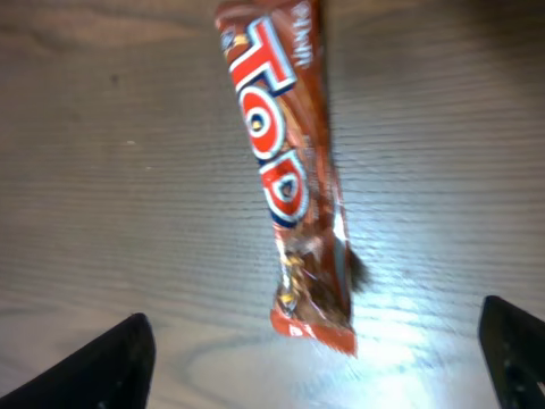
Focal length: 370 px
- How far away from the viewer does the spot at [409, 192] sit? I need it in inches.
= 6.9
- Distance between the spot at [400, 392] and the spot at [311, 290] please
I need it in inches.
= 4.0
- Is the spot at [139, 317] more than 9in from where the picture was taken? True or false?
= False.
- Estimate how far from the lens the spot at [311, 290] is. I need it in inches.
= 7.0
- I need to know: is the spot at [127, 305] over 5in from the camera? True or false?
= True.
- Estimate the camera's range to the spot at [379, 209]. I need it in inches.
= 7.2
